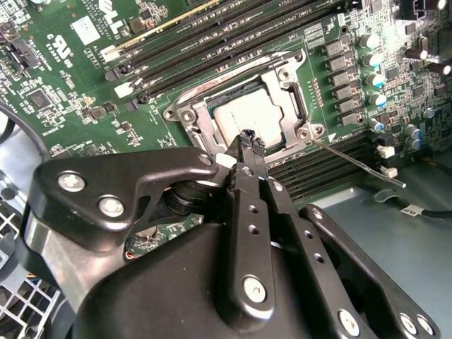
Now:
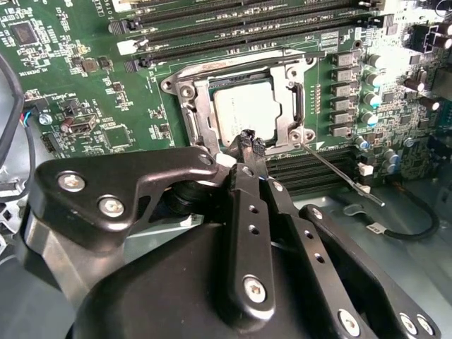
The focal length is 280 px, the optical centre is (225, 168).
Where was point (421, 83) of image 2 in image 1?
[424, 50]
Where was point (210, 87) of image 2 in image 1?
[208, 107]
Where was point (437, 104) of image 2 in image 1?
[448, 67]
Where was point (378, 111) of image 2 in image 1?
[386, 90]
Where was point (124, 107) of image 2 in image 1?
[136, 143]
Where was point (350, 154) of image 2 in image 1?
[366, 139]
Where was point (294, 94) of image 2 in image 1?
[292, 93]
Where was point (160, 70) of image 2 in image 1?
[160, 102]
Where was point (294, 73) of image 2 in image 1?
[286, 73]
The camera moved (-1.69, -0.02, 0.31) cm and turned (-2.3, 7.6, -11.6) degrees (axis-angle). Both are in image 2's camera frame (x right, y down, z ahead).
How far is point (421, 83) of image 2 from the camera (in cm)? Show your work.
Same point in image 1: (424, 50)
Lens distortion: small
Corrected for the turn = (424, 50) rotated by (2.3, -7.6, 11.6) degrees = (394, 83)
Parallax in x = 394 − 421 = -27 px
Pixels from centre = 394 − 225 = 169 px
Depth = (focal length × move right − pixels from centre × move ahead) / parallax = (280 × (-1.69) − 169 × 0.31) / (-27) = (-473.2 − 52.39) / (-27) = -525.59 / (-27) = 19.5 cm
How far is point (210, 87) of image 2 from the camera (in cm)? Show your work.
Same point in image 1: (208, 107)
Lens distortion: small
Corrected for the turn = (208, 107) rotated by (2.3, -7.6, 11.6) degrees = (184, 88)
Parallax in x = 184 − 210 = -26 px
Pixels from centre = 184 − 225 = -41 px
Depth = (focal length × move right − pixels from centre × move ahead) / parallax = (280 × (-1.69) − (-41) × 0.31) / (-26) = (-473.2 − (-12.71)) / (-26) = -460.49 / (-26) = 17.7 cm
